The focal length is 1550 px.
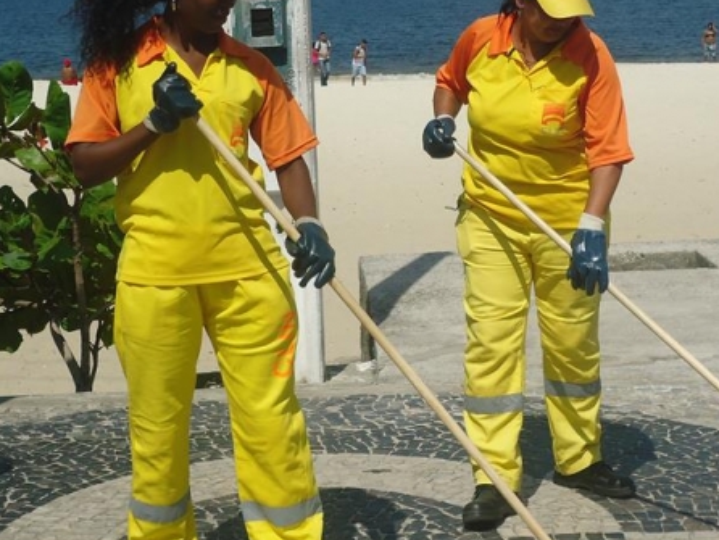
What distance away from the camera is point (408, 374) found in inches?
178

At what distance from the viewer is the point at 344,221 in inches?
612

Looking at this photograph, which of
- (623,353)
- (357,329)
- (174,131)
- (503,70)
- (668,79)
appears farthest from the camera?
(668,79)

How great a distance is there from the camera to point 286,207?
15.4ft

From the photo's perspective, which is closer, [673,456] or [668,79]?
[673,456]

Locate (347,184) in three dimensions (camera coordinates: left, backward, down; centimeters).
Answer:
(14, -1773, -98)

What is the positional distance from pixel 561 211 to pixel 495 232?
0.24 metres

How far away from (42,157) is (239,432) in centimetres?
330

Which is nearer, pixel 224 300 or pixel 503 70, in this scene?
pixel 224 300

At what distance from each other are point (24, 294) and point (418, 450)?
2436mm

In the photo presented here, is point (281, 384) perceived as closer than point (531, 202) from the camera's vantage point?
Yes

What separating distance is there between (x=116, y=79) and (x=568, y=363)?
1940 mm

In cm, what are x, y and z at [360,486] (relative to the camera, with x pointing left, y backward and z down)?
(0, -572, 79)

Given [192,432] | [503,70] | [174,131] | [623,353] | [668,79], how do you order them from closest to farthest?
[174,131] → [503,70] → [192,432] → [623,353] → [668,79]

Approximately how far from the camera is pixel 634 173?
17789mm

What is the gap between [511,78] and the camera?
5.28 m

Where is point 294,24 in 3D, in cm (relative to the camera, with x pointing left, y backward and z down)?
(29, -689, -109)

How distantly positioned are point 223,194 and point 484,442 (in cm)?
148

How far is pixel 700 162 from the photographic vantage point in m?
18.3

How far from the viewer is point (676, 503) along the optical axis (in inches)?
215

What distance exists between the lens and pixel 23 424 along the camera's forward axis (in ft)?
21.7

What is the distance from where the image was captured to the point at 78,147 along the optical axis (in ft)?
14.3

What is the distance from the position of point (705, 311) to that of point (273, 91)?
464 centimetres
